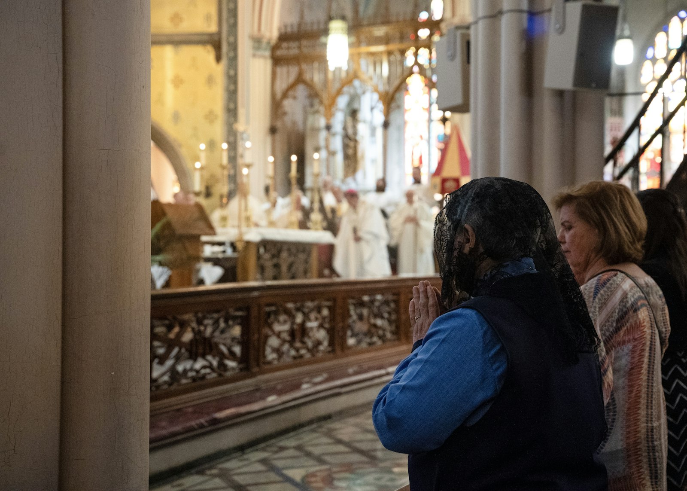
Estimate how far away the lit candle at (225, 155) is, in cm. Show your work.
Opposite edges: (224, 142), (224, 166)
True size ≈ 27.7 cm
Apparent size = 166 - 142 = 24 px
Focal length ≈ 730 px
Distance from the camera = focal length * true size / apparent size = 730 * 27.7 / 24 = 842.5 cm
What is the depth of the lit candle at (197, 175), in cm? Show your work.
Opposite edges: (197, 161), (197, 194)
True size ≈ 33.6 cm
Apparent size = 194 - 161 = 33 px
Distance from the camera = focal length * true size / apparent size = 730 * 33.6 / 33 = 743.3 cm
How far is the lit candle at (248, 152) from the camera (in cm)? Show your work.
Opposite edges: (247, 140), (248, 165)
True size ≈ 44.0 cm
Apparent size = sqrt((248 - 247)^2 + (165 - 140)^2) = 25 px
Distance from the camera = focal length * true size / apparent size = 730 * 44.0 / 25 = 1284.8 cm
